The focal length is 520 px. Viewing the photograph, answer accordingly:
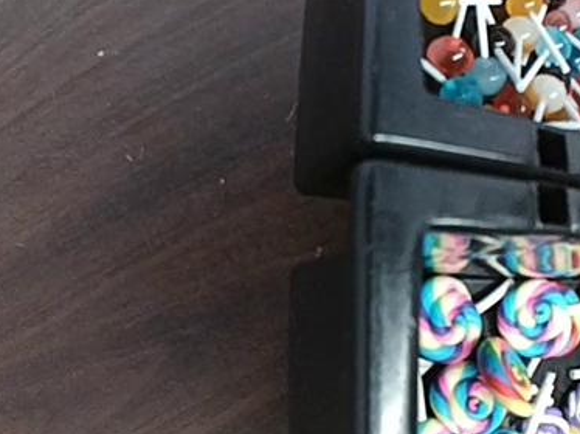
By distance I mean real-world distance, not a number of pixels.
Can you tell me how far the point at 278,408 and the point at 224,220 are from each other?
0.261 ft

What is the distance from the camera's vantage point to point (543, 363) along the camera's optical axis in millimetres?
161

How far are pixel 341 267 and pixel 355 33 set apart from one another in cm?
3.7

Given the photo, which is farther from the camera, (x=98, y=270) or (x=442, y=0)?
(x=98, y=270)

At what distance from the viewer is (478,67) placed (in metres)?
0.162

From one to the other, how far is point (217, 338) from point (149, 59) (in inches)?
5.04

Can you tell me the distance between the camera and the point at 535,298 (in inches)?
6.00

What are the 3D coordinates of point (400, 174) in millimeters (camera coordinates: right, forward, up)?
(16, 73, 6)

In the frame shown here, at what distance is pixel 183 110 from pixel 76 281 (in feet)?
0.291

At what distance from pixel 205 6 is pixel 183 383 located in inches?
6.61

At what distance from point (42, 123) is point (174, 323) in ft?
0.377

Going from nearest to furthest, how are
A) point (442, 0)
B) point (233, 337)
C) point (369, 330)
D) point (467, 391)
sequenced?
point (369, 330) < point (467, 391) < point (442, 0) < point (233, 337)

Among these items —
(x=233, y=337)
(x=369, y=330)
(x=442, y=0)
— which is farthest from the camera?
(x=233, y=337)

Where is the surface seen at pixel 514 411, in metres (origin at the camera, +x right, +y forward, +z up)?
(0.065, 0.138, -0.059)

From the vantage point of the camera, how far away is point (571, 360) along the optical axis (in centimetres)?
16.4

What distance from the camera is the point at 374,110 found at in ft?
0.239

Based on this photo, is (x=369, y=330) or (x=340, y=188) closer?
(x=369, y=330)

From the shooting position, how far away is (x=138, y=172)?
0.222m

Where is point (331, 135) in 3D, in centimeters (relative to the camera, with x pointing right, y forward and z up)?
(0.7, 8.5, 1.3)

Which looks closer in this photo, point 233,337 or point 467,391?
point 467,391

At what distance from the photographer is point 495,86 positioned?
16.1 centimetres

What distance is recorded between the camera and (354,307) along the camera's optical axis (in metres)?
0.071

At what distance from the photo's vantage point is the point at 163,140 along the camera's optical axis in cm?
22.3
